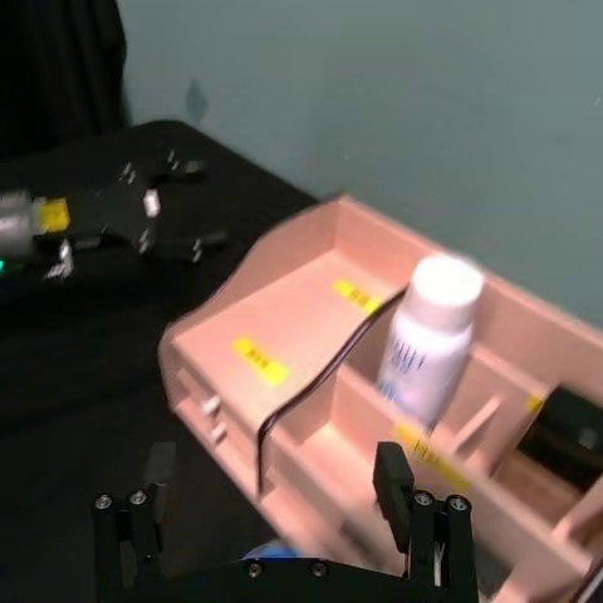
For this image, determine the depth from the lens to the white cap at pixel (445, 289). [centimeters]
24.5

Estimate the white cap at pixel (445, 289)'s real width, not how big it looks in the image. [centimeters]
3.2

